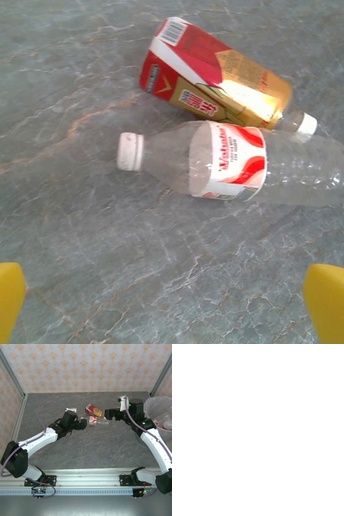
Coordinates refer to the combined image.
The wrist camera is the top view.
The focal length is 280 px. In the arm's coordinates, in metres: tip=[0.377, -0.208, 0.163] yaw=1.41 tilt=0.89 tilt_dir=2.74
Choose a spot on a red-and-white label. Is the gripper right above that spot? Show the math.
Red-and-white label: pixel (239, 168)
Spot straight below the gripper: (113, 286)
Error right in the picture ≈ 0.088 m
Error up in the picture ≈ 0.086 m
Picture right, in the arm's axes = (cos(yaw), sin(yaw)) = (cos(1.41), sin(1.41)) = (0.160, 0.987)
Picture up, in the arm's axes = (-sin(yaw), cos(yaw)) = (-0.987, 0.160)
Move = error right * picture right + error up * picture up = 0.088 * (0.160, 0.987) + 0.086 * (-0.987, 0.160) = (-0.071, 0.101) m
Goal = tip + move = (0.377, -0.208) + (-0.071, 0.101) = (0.306, -0.107) m
Distance to move = sqrt((-0.071)^2 + 0.101^2) = 0.123 m
Lined up (within 0.02 m)? 0.123 >= 0.02, so no
